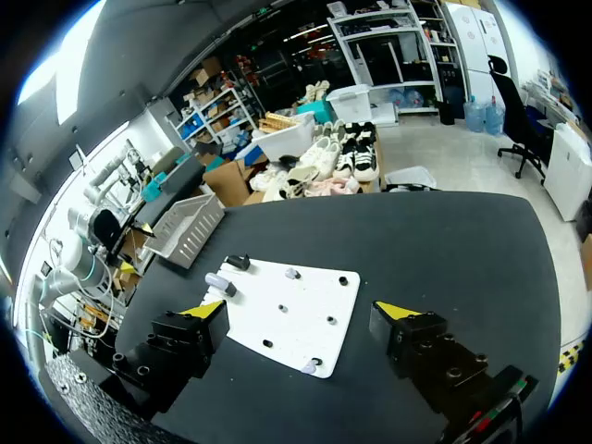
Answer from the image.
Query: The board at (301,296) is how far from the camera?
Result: about 0.29 meters
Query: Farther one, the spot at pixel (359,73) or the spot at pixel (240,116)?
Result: the spot at pixel (240,116)
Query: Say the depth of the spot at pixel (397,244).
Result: about 0.28 meters
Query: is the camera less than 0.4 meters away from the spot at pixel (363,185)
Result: no
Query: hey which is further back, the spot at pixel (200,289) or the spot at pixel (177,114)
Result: the spot at pixel (177,114)
